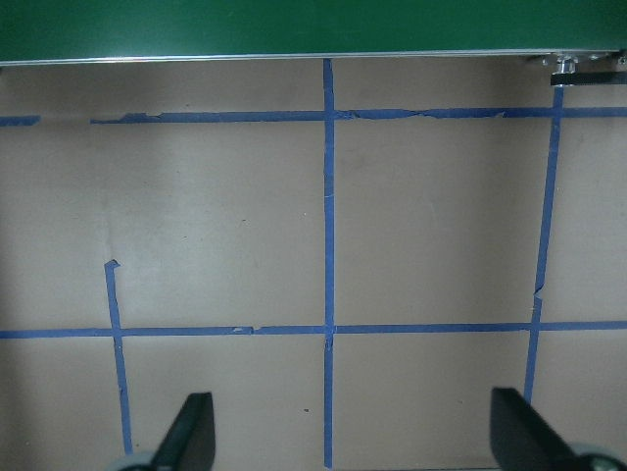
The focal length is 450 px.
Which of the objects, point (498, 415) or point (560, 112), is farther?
point (560, 112)

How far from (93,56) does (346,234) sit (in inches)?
11.67

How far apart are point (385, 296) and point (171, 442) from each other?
42.1cm

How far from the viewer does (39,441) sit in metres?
0.557

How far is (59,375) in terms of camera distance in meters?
0.538

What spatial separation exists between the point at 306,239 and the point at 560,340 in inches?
12.73

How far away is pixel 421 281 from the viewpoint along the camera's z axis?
0.516 m

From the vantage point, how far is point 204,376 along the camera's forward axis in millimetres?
539

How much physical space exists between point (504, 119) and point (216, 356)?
0.417 metres

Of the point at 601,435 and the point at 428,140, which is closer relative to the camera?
the point at 428,140

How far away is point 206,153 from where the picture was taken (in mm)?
484

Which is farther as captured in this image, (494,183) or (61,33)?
(494,183)

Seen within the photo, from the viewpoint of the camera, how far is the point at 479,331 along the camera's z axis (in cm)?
52.9

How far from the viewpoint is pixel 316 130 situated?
480 mm

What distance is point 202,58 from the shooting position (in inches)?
15.66

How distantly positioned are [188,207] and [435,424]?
39.2 cm

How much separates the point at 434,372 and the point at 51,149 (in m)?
0.497

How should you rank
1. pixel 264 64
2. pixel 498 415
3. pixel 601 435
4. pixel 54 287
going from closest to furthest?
pixel 498 415
pixel 264 64
pixel 54 287
pixel 601 435

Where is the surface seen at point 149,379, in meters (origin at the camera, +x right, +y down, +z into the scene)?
(-0.200, 0.172, 0.540)

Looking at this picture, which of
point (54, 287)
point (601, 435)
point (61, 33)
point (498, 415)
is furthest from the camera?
point (601, 435)

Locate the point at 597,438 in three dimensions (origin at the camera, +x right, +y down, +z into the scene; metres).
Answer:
(0.348, 0.253, 0.560)

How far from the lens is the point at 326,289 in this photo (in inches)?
20.37

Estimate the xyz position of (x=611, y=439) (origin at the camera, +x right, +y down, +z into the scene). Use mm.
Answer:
(367, 255, 561)
